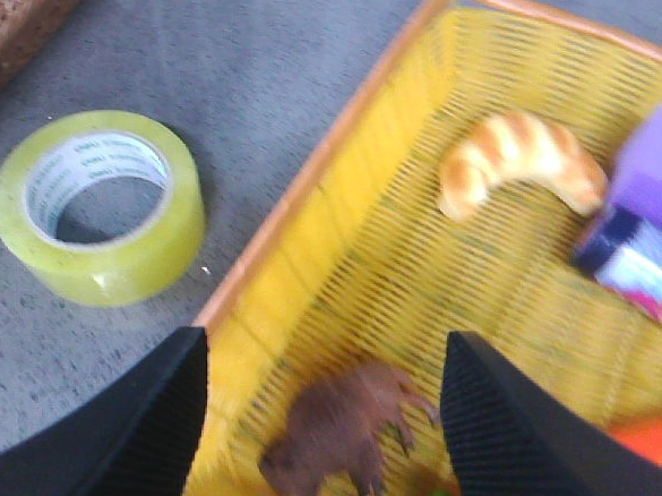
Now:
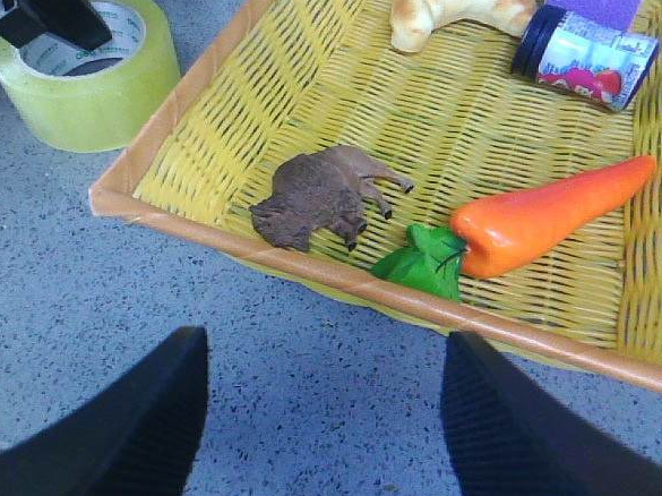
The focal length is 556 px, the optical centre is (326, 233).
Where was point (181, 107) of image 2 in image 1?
hidden
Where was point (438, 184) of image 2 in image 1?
hidden
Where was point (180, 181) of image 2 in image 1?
hidden
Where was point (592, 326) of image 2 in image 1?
out of view
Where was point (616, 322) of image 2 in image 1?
out of view
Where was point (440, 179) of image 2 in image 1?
hidden
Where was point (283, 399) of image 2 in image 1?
out of view
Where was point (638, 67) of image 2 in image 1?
out of view
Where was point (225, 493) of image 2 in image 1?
out of view
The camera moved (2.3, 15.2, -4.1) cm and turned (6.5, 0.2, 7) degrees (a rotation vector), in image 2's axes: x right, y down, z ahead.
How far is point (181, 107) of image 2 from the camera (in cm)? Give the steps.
In image 1: hidden, so can't triangulate
Estimated depth ≈ 28.2 cm
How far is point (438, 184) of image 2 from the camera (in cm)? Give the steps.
In image 1: hidden, so can't triangulate
Estimated depth ≈ 34.1 cm
